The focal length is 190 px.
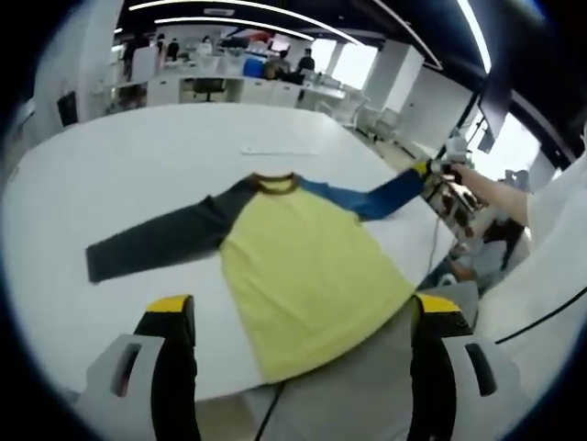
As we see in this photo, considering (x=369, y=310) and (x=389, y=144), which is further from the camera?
(x=389, y=144)

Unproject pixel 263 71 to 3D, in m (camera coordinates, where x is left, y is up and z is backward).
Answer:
(0.484, 1.848, -1.973)

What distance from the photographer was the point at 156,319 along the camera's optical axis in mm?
63

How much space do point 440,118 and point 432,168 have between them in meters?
4.786

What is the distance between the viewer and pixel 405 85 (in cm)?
329.1

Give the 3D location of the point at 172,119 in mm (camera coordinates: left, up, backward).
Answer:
(557, 412, -634)

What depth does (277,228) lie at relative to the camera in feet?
1.338

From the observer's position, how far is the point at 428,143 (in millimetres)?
3916

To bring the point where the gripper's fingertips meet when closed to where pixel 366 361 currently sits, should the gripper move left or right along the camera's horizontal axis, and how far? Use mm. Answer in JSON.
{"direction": "right", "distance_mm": 116}

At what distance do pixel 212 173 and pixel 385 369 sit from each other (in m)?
0.597

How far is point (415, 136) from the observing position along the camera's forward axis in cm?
418.9

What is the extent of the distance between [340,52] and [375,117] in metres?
4.029

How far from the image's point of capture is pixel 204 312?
0.800 feet

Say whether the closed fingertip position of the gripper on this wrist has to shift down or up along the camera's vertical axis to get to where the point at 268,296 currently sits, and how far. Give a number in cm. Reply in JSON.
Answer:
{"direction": "down", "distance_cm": 8.3}

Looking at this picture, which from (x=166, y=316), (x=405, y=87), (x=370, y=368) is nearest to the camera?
(x=166, y=316)

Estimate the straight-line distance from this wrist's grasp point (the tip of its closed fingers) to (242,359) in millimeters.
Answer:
197

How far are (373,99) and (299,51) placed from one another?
3.314 metres

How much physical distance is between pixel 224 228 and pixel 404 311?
1.391 ft

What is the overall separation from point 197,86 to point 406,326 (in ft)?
11.689

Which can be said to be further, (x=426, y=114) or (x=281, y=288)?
(x=426, y=114)

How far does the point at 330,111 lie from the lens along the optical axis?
2142 millimetres

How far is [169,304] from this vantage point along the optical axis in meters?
0.076

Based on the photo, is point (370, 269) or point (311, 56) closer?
point (370, 269)

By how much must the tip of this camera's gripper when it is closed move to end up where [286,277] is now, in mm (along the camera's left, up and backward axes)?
(23, -61, -209)

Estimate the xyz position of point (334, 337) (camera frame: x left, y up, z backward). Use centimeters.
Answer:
(-5.5, -20.4, -27.6)

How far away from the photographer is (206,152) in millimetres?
527

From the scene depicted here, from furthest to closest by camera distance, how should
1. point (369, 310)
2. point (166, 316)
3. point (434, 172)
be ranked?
point (434, 172) > point (369, 310) > point (166, 316)
